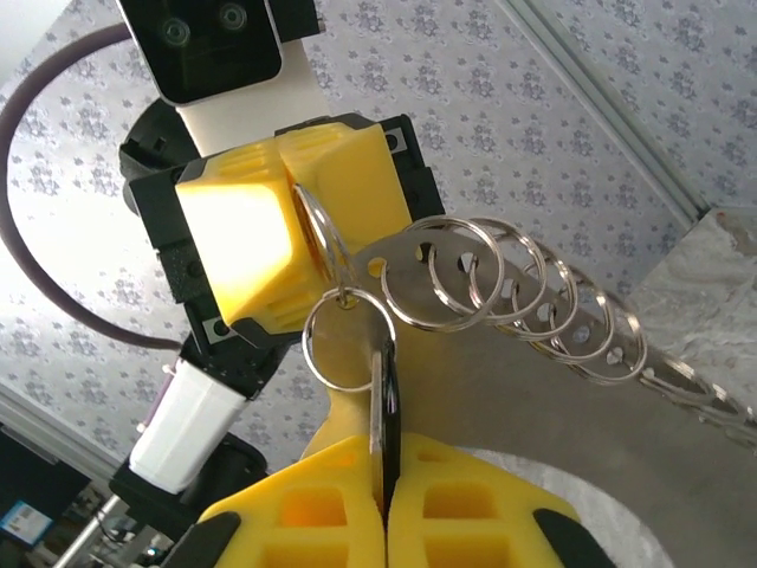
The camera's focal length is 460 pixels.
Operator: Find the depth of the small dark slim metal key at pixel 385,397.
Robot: about 8.3cm
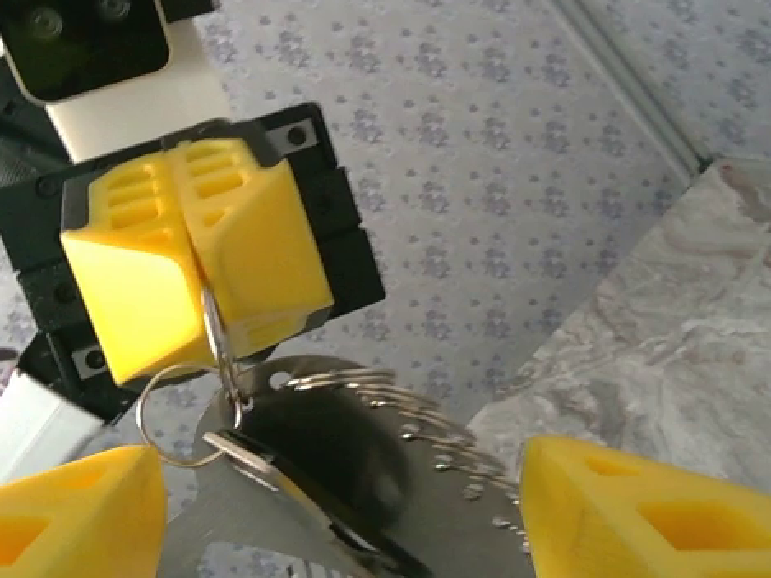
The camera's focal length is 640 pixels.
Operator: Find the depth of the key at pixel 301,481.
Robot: about 11.6cm
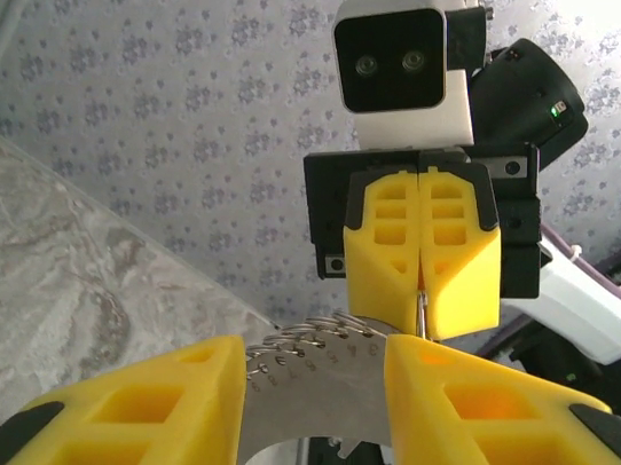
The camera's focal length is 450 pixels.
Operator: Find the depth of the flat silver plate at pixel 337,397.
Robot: about 11.8cm
